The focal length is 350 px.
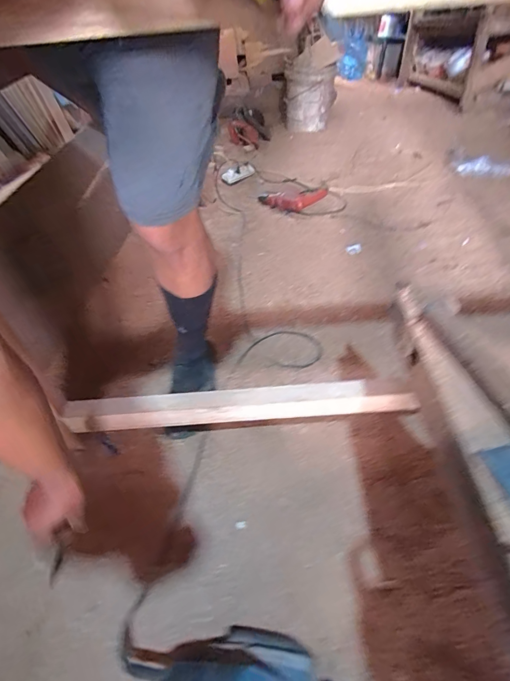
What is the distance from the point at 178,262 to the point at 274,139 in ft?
6.75

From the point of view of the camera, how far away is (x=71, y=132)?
1665 millimetres

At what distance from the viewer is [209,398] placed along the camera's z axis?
70.8 centimetres

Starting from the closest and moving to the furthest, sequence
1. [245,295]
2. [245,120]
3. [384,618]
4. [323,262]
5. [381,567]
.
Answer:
[384,618], [381,567], [245,295], [323,262], [245,120]

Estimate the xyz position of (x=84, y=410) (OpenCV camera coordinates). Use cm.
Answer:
(-34.5, 14.2, 71.4)

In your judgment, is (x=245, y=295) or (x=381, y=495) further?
(x=245, y=295)

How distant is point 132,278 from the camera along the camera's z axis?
118.2cm

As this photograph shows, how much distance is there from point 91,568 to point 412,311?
0.69m

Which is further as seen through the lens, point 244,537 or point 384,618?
point 244,537

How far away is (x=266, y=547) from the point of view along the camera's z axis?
62.4 cm

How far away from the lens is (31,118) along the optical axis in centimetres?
149.2

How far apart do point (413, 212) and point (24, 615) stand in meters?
1.70

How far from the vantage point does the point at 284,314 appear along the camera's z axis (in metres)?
1.05

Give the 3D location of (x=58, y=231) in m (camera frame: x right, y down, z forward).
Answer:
(-0.568, -0.315, 1.017)

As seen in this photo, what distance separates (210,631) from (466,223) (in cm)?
143.5

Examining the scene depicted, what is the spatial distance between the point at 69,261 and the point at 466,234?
52.16 inches

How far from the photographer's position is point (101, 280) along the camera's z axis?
3.434ft

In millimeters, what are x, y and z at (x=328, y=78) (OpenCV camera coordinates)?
(434, -1549, 2091)

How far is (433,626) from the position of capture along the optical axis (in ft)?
1.64

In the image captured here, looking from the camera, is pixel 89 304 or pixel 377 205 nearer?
pixel 89 304

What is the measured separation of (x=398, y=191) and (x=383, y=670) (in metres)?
1.67

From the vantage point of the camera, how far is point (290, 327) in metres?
1.00

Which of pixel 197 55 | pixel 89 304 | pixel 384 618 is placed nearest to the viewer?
pixel 197 55
